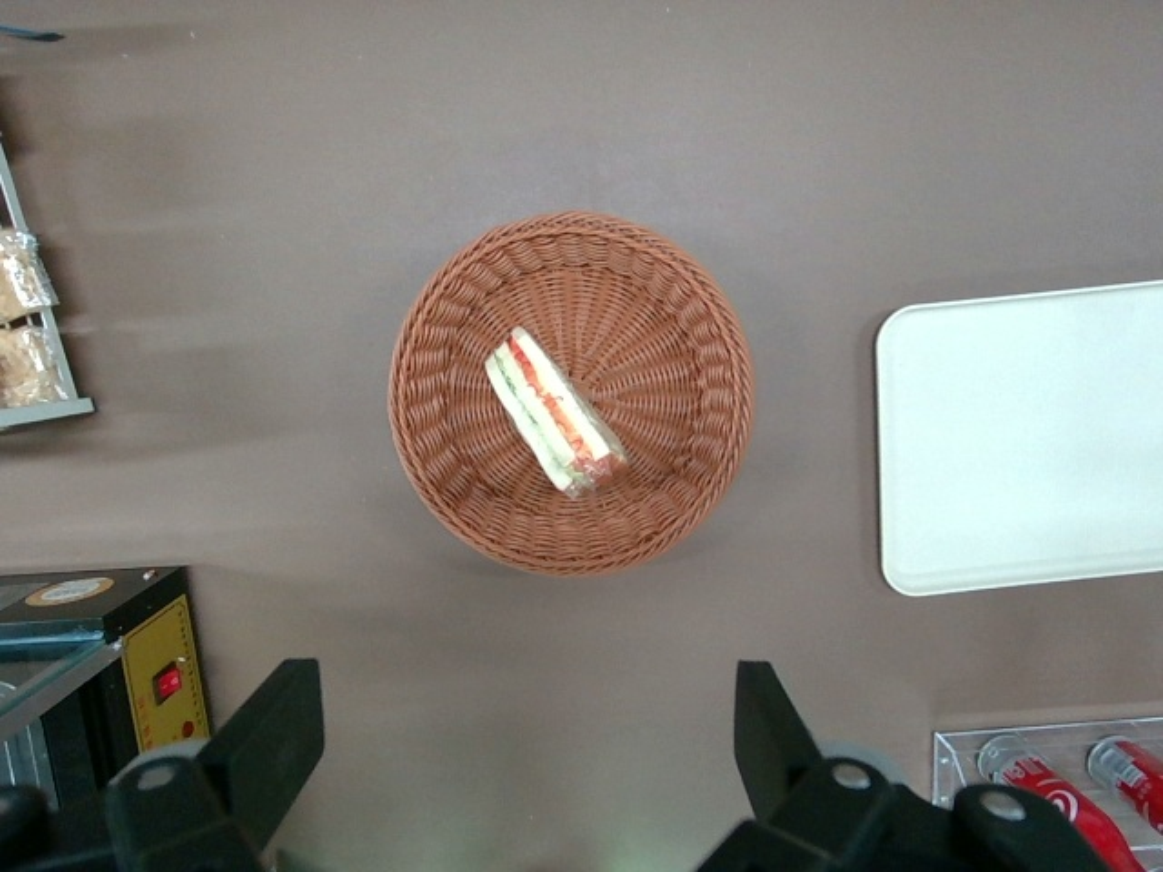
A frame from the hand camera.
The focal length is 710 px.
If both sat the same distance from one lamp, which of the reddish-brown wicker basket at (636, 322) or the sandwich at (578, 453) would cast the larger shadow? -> the reddish-brown wicker basket
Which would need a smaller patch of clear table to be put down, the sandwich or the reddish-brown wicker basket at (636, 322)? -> the sandwich
